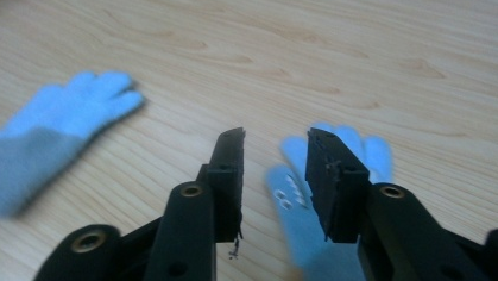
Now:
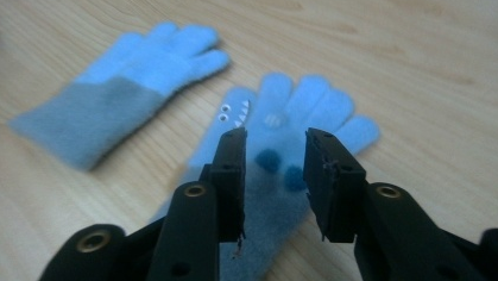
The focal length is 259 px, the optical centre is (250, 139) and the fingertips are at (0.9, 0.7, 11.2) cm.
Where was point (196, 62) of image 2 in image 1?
[112, 104]
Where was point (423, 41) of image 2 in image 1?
[303, 62]
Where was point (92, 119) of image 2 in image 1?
[12, 169]
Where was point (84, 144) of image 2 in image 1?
[5, 192]
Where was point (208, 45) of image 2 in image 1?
[123, 88]
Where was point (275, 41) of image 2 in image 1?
[184, 77]
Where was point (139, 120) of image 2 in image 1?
[62, 163]
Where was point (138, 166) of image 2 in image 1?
[65, 205]
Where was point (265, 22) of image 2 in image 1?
[175, 61]
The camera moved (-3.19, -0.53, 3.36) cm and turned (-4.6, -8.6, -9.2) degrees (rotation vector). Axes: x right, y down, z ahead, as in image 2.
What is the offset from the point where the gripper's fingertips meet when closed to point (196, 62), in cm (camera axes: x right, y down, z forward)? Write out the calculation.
In image 1: (112, 104)
Lens distortion: small
With the camera's turn undone = (112, 104) rotated by (4.6, 8.6, 9.2) degrees = (165, 68)
Shift in x = 165 - 196 = -31 px
Pixels from centre = 165 - 250 = -85 px
Depth = (focal length × move right - pixels from centre × move ahead) / shift = (259 × (-3.19) - (-85) × 3.36) / (-31) = (-826.21 - (-285.6)) / (-31) = -540.61 / (-31) = 17.4 cm
Right of the camera = (x - centre x) × depth / focal length = (196 - 250) × 17.4 / 259 = -3.6 cm
Down from the camera = (y - centre y) × depth / focal length = (62 - 139) × 17.4 / 259 = -5.2 cm
Offset = (right, down, depth) - fingertips = (-3.6, -5.2, 17.4) - (0.9, 0.7, 11.2) = (-4.5, -5.9, 6.2) cm
Would closing now pinch that exact spot? no
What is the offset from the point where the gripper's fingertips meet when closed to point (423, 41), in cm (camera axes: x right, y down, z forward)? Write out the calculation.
In image 1: (303, 62)
Lens distortion: small
With the camera's turn undone = (303, 62) rotated by (4.6, 8.6, 9.2) degrees = (362, 48)
Shift in x = 362 - 423 = -61 px
Pixels from centre = 362 - 250 = 112 px
Depth = (focal length × move right - pixels from centre × move ahead) / shift = (259 × (-3.19) - 112 × 3.36) / (-61) = (-826.21 - 376.32) / (-61) = -1202.53 / (-61) = 19.7 cm
Right of the camera = (x - centre x) × depth / focal length = (423 - 250) × 19.7 / 259 = 13.2 cm
Down from the camera = (y - centre y) × depth / focal length = (41 - 139) × 19.7 / 259 = -7.5 cm
Offset = (right, down, depth) - fingertips = (13.2, -7.5, 19.7) - (0.9, 0.7, 11.2) = (12.3, -8.2, 8.5) cm
Would closing now pinch that exact spot? no
